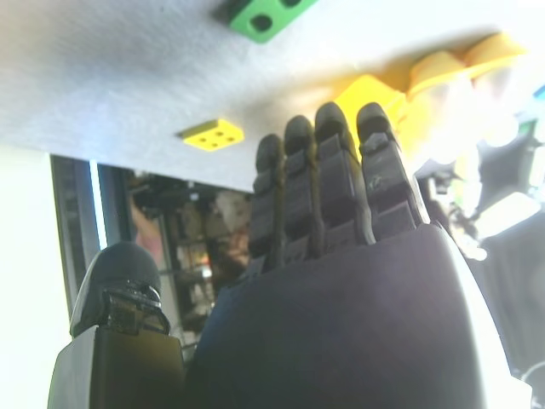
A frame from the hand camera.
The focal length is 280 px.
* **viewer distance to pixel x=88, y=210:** 40.5 cm
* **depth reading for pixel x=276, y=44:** 16.3 cm
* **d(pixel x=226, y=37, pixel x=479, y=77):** 17.5 cm
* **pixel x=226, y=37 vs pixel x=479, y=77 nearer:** pixel x=226, y=37
